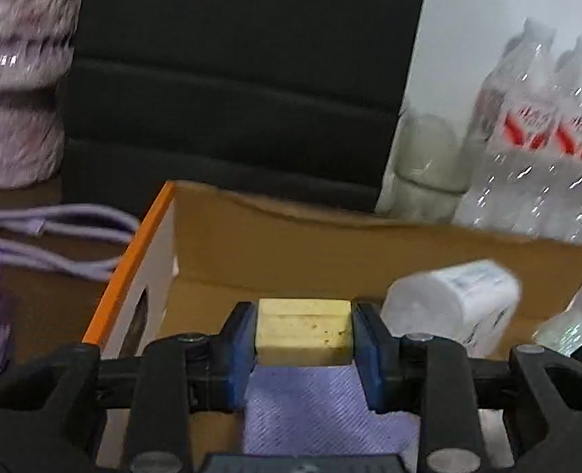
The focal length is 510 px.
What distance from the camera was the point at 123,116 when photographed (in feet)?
1.21

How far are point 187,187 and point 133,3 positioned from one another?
0.15 m

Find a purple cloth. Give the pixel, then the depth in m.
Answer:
(323, 409), 0.227 m

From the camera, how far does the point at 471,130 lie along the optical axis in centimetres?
48.3

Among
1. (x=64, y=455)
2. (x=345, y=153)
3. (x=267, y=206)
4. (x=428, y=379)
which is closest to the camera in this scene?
(x=64, y=455)

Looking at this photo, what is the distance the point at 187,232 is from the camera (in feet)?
1.09

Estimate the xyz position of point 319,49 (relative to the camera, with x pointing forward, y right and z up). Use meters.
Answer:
(0.351, 0.021, 0.135)

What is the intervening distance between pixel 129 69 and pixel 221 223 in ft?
0.46

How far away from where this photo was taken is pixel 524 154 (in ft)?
1.46

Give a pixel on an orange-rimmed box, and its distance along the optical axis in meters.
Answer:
(146, 252), 0.255 meters

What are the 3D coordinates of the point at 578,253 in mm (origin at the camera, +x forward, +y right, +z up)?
(347, 220, -17)

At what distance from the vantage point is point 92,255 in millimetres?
352

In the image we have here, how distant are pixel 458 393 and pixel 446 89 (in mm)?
449

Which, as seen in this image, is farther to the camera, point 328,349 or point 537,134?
point 537,134

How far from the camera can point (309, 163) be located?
390mm

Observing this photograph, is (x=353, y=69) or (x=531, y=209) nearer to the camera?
(x=353, y=69)

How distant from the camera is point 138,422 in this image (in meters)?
0.07

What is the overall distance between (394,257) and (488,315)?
8.3 cm

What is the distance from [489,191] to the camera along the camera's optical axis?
1.552ft

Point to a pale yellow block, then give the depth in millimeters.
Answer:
(304, 324), 139 millimeters
